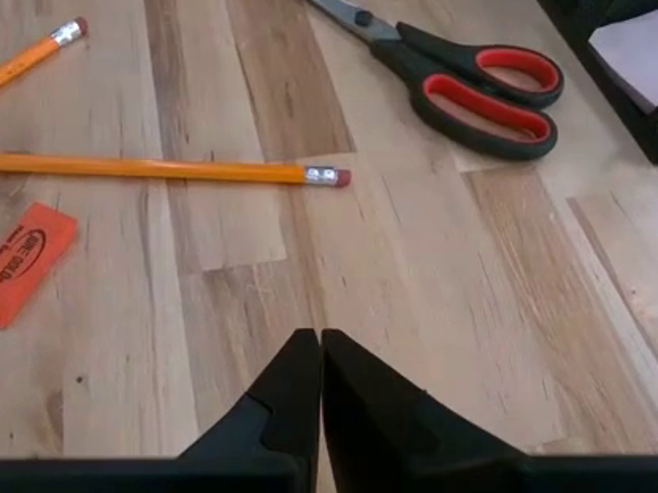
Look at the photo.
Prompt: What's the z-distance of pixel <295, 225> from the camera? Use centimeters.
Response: roughly 21.3 cm

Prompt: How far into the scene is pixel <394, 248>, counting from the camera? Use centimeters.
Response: roughly 21.5 cm

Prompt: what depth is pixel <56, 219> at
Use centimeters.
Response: roughly 19.2 cm

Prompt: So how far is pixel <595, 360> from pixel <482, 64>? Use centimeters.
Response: roughly 15.5 cm

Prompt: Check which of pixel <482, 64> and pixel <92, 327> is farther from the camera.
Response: pixel <482, 64>

